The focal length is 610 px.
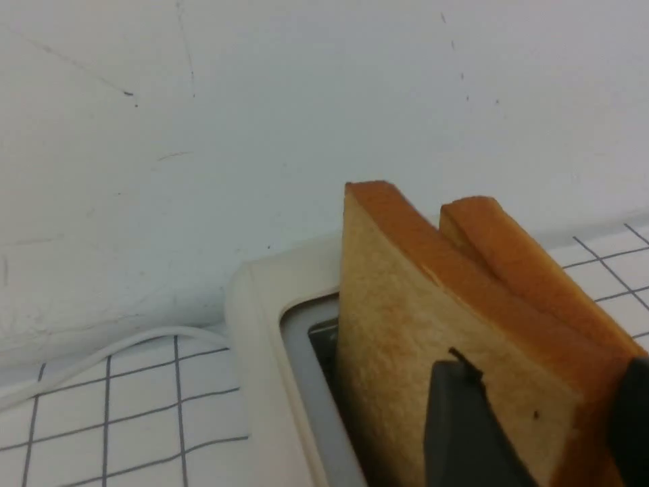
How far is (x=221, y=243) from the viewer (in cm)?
40.3

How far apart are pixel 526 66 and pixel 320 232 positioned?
166 mm

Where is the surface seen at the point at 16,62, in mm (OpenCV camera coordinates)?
(-155, -91, 306)

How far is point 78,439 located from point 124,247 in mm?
121

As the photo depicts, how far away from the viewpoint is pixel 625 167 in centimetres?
45.3

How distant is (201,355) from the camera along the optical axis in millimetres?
418

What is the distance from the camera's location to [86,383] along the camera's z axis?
40.6cm

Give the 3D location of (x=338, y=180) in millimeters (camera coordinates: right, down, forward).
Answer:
(9, -41, 397)

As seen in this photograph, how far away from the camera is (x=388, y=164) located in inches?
15.67

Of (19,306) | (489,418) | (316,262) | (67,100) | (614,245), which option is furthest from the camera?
(614,245)

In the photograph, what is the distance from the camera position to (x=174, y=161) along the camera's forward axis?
0.359m

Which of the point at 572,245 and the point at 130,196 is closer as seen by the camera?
the point at 130,196

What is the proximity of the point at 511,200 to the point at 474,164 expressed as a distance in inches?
1.92

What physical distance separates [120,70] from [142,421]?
21.0 cm

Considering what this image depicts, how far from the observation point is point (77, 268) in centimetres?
38.6

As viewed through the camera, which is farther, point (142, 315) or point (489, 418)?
point (142, 315)

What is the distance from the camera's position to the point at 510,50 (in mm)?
373
